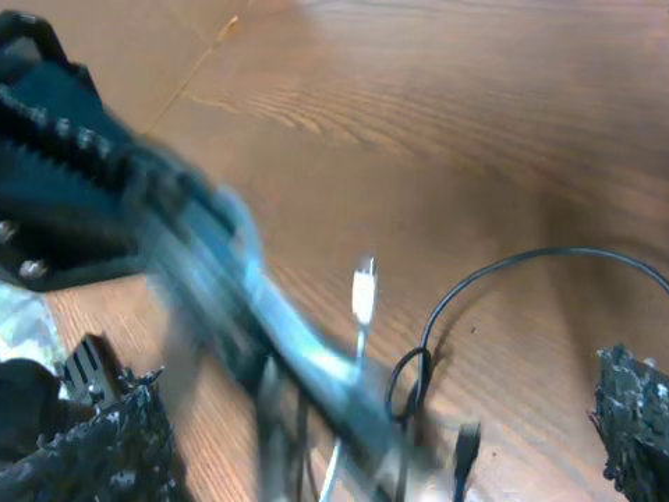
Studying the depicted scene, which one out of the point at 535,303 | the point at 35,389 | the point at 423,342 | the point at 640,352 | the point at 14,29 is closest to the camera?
the point at 14,29

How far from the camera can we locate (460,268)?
35.5cm

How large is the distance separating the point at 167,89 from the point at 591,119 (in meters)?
0.816

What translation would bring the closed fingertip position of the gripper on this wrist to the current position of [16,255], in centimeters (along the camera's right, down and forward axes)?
(-10.6, -3.3, 5.3)

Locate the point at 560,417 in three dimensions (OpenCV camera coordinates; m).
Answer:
(0.138, 0.101, 0.264)

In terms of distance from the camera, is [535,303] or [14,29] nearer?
[14,29]

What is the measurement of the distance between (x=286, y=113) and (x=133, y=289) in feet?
1.085

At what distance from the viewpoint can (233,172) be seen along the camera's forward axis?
649mm

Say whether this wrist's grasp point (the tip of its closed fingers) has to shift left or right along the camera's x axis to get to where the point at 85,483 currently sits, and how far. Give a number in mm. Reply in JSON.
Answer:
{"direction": "left", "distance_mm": 46}

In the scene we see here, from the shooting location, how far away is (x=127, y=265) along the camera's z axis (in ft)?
0.487

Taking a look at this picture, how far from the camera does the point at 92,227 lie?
0.137 m

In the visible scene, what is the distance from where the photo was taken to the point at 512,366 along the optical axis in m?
0.296

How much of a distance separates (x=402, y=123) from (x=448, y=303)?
22.3 cm

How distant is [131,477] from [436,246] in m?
0.321

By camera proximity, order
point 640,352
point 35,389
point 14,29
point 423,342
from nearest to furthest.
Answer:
point 14,29 < point 640,352 < point 423,342 < point 35,389

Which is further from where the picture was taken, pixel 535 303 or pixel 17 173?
pixel 535 303

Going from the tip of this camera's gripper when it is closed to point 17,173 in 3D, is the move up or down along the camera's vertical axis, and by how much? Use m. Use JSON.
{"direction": "up", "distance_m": 0.056}

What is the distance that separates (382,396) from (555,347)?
132 mm

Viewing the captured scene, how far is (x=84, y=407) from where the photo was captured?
481 mm

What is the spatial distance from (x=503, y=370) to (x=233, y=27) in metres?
0.892

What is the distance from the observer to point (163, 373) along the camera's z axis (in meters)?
0.527

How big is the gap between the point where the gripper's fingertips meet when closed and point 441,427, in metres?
0.239

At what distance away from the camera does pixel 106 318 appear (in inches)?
26.29

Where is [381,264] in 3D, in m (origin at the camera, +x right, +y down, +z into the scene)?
(0.043, 0.012, 0.408)

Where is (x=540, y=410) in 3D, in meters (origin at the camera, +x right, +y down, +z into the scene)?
(0.129, 0.100, 0.273)

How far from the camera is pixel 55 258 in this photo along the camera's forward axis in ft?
0.501

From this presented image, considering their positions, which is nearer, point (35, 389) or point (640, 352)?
point (640, 352)
